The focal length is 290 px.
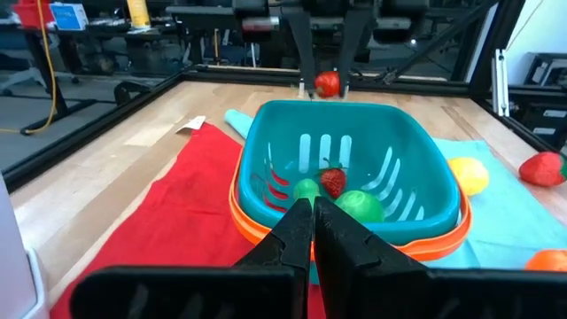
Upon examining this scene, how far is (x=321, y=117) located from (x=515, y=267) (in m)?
0.24

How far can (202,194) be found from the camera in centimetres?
33.0

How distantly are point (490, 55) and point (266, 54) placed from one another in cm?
65.1

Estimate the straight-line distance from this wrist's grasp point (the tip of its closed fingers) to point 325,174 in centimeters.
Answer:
22.9

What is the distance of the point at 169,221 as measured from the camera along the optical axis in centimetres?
28.9

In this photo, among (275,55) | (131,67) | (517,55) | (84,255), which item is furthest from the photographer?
(131,67)

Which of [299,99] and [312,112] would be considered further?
[299,99]

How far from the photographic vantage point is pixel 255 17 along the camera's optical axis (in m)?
0.29

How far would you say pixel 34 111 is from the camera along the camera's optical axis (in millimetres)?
2537

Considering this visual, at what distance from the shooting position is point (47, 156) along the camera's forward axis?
1.222 ft

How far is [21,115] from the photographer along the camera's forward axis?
2456 mm

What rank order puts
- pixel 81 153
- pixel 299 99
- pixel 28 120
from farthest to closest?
pixel 28 120
pixel 299 99
pixel 81 153

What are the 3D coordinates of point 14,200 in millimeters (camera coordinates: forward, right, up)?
(311, -297, -41)

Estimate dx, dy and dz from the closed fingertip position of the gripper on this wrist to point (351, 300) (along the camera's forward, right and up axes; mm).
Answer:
(-48, 4, -10)

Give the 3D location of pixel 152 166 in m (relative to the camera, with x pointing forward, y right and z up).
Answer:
(0.381, -0.178, -0.004)

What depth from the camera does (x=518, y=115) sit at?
0.67 meters

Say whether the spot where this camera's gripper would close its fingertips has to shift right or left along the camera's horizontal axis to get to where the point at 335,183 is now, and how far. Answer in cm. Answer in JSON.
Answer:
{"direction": "right", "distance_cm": 4.6}

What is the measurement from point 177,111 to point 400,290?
56.9cm

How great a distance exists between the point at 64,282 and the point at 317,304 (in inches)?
7.97

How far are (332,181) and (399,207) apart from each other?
0.08 metres

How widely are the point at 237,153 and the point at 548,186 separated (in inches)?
16.04

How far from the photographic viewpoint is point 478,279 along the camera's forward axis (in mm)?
34

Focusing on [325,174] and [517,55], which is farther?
[517,55]

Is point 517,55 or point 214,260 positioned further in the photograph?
point 517,55

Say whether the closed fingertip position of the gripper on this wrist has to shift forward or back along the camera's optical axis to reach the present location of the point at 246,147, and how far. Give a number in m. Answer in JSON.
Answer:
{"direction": "forward", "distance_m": 0.122}

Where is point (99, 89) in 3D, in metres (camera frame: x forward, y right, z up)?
(3.151, -2.068, 0.817)

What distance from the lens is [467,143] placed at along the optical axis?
0.46 metres
